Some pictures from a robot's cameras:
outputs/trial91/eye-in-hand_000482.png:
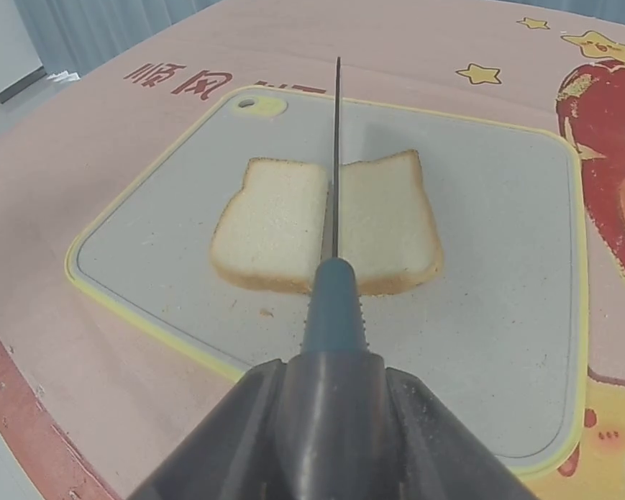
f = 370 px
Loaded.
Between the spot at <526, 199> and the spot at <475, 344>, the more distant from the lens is the spot at <526, 199>.
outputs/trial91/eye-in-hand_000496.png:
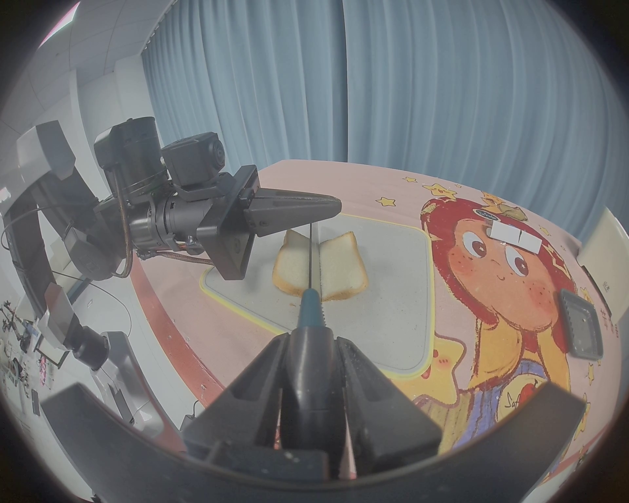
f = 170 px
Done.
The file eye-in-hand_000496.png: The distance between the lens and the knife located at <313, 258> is 18.2 centimetres.
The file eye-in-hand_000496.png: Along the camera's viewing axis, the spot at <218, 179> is 10.8 centimetres out.
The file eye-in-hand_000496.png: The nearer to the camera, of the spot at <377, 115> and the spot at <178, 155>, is the spot at <178, 155>.
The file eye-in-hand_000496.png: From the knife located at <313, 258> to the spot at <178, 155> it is 14.9 centimetres.
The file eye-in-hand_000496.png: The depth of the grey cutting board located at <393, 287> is 16.0 centimetres.
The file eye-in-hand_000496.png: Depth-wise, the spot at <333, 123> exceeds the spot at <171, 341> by 67.8 centimetres.
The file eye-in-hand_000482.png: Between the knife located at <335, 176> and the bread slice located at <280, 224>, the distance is 4.5 centimetres.
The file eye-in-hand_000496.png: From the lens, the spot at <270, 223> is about 12.8 centimetres away.
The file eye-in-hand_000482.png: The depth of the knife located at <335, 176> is 19.8 centimetres.
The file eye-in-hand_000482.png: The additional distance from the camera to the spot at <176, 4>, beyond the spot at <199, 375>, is 116.9 centimetres.
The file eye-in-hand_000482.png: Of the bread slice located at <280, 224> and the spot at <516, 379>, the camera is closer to the spot at <516, 379>.
